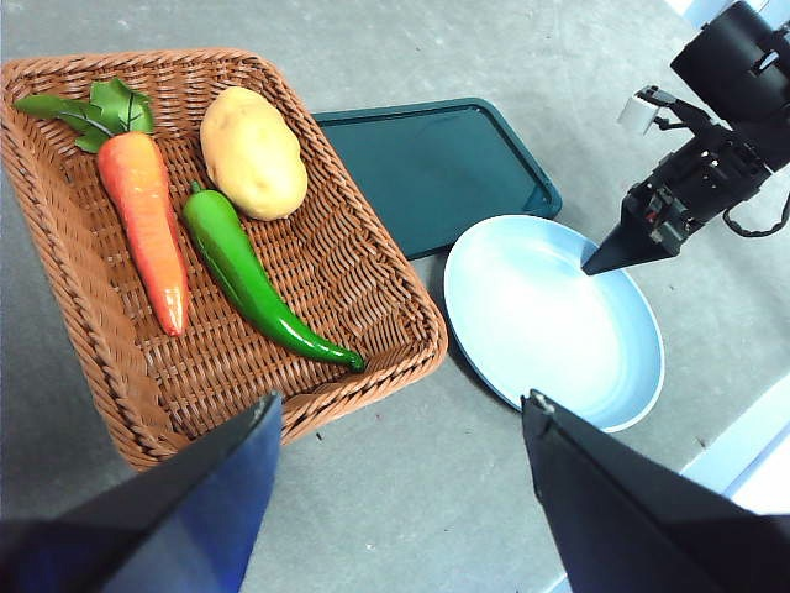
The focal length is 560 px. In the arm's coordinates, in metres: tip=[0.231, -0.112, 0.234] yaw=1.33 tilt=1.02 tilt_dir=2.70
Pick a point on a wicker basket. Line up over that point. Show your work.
Wicker basket: at (358, 284)
Going straight down, the gripper lands at: (278, 582)
Error right in the image ≈ 0.026 m
Error up in the image ≈ 0.178 m
Image right, in the arm's axes = (cos(yaw), sin(yaw)) = (cos(1.33), sin(1.33)) = (0.238, 0.971)
Image up, in the arm's axes = (-sin(yaw), cos(yaw)) = (-0.971, 0.238)
Move = error right × image right + error up × image up = 0.026 × (0.238, 0.971) + 0.178 × (-0.971, 0.238) = (-0.167, 0.068) m
Target = tip + move = (0.231, -0.112) + (-0.167, 0.068) = (0.064, -0.044) m
Length of the move = √((-0.167)² + 0.068²) = 0.180 m
Lined up before moving (within 0.02 m)? 0.180 ≥ 0.02, so no
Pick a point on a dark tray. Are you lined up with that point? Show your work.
Dark tray: at (432, 161)
Going straight down, the gripper lands at: (278, 582)
Error right in the image ≈ 0.097 m
Error up in the image ≈ 0.360 m
Image right, in the arm's axes = (cos(yaw), sin(yaw)) = (cos(1.33), sin(1.33)) = (0.238, 0.971)
Image up, in the arm's axes = (-sin(yaw), cos(yaw)) = (-0.971, 0.238)
Move = error right × image right + error up × image up = 0.097 × (0.238, 0.971) + 0.360 × (-0.971, 0.238) = (-0.326, 0.180) m
Target = tip + move = (0.231, -0.112) + (-0.326, 0.180) = (-0.095, 0.068) m
Length of the move = √((-0.326)² + 0.180²) = 0.372 m
Lined up (within 0.02 m)? 0.372 ≥ 0.02, so no
